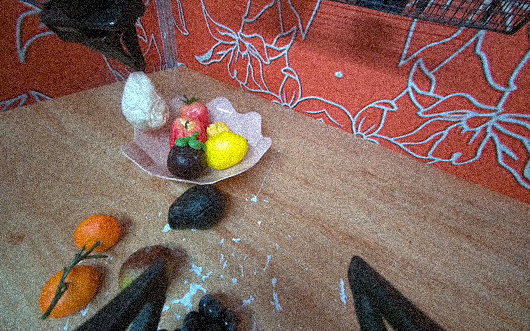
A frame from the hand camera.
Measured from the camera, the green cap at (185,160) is 287 millimetres away.
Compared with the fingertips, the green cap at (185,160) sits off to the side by 116 millimetres left.
